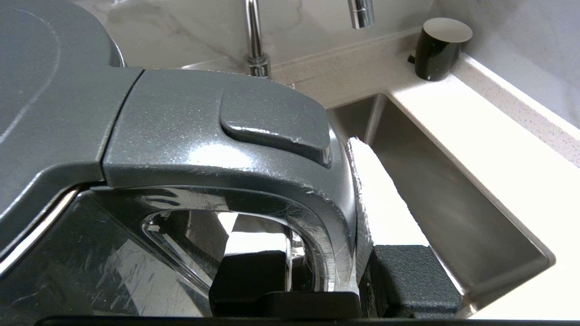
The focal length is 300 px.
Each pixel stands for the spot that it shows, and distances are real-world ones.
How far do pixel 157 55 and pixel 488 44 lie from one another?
1.998 feet

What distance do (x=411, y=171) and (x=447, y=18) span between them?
351 mm

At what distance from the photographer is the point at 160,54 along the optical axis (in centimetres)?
48.2

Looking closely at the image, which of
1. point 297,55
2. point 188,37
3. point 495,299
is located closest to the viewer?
point 495,299

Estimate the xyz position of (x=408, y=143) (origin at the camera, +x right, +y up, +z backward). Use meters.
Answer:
(0.230, 0.045, -0.571)

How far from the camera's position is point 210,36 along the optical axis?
19.51 inches

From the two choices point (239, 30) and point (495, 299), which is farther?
point (239, 30)

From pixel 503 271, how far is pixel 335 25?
1.655ft

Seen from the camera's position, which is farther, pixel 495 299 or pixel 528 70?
pixel 528 70

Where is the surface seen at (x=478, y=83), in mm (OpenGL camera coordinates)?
(387, 171, -601)

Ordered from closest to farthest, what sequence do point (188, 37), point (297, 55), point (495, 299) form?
point (495, 299), point (188, 37), point (297, 55)

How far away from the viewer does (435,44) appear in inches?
22.53

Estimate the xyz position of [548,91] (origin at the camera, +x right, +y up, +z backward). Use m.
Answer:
(0.445, 0.130, -0.503)

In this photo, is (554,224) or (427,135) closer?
(554,224)

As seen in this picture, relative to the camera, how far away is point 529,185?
470 mm

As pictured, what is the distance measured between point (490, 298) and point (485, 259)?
0.06 meters

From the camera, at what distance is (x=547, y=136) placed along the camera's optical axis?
0.52 meters

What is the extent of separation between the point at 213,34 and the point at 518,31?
528mm

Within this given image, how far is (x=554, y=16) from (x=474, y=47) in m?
0.14

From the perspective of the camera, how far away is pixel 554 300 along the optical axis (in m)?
0.37

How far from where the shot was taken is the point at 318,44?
59.9 centimetres

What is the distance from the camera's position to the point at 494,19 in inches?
21.28

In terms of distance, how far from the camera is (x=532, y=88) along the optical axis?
524mm
